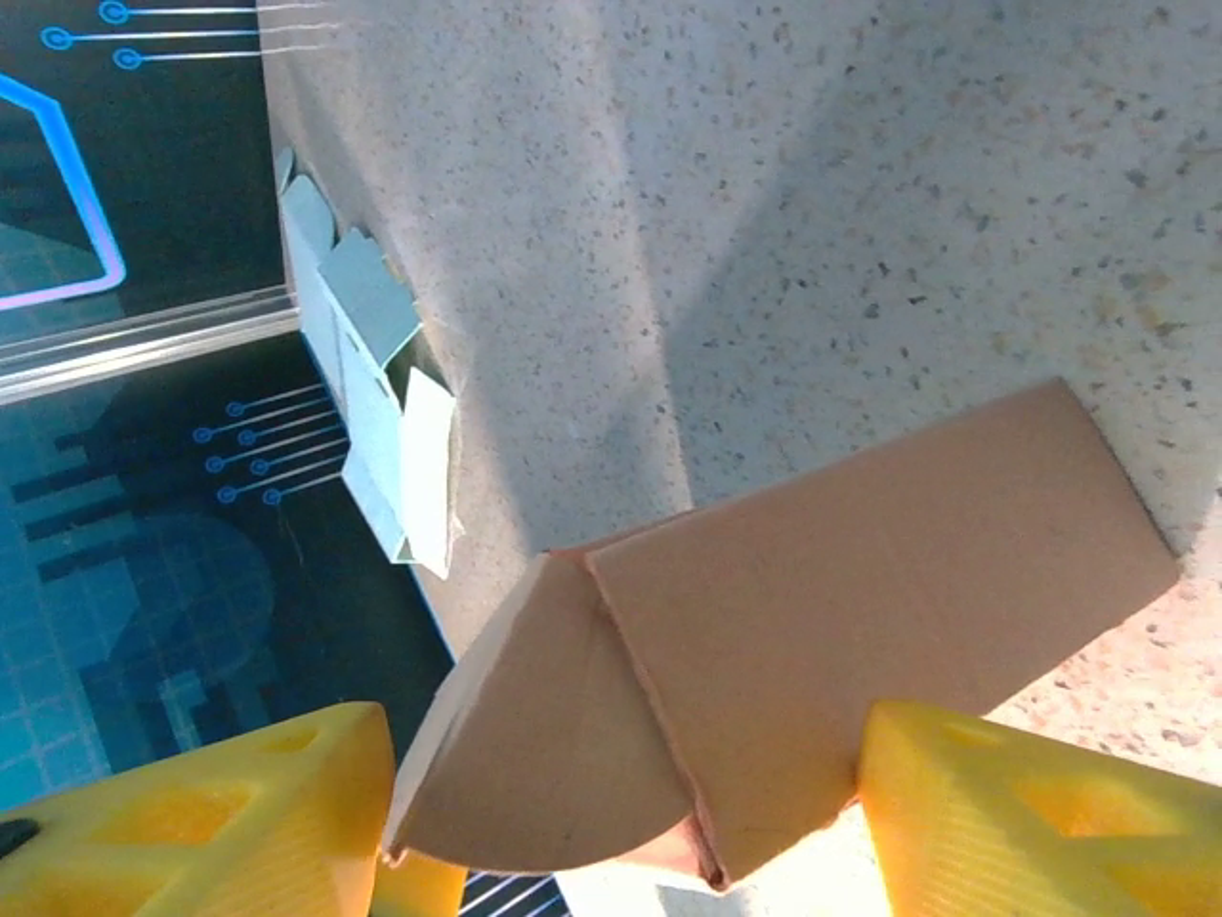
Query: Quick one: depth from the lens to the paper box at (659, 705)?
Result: 3.6 inches.
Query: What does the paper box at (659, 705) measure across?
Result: 1.7 inches.
